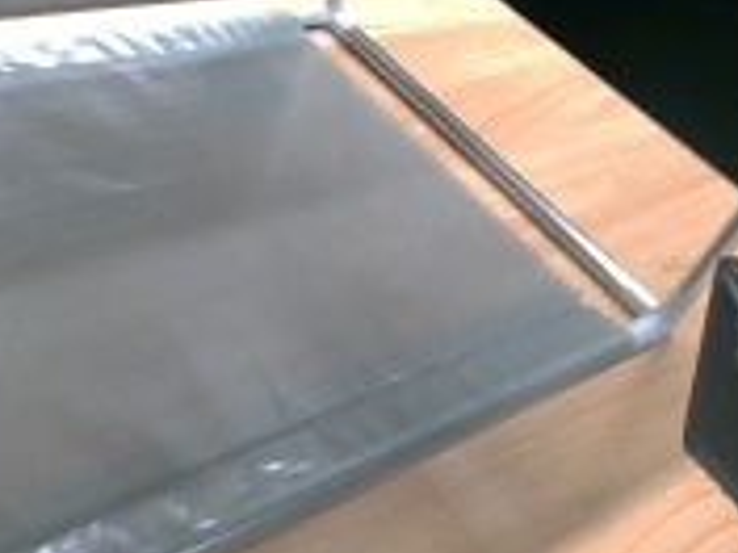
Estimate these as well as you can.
Operator: what is the distance from camera to the spot at (538, 198) minus the distance to the spot at (102, 270)
I need it in mm.
Robot: 121
Operator: depth from camera for the spot at (597, 462)
I need it in mm.
Robot: 354
Operator: So how far is the spot at (488, 395) from the spot at (102, 270)? I need it in mm.
Robot: 155
Operator: What is the Euclidean distance between the spot at (597, 462) and the spot at (538, 198)? I need it in mm.
Robot: 152
Operator: Tell me the distance from the viewpoint to the spot at (488, 395). I need it in mm.
Robot: 354
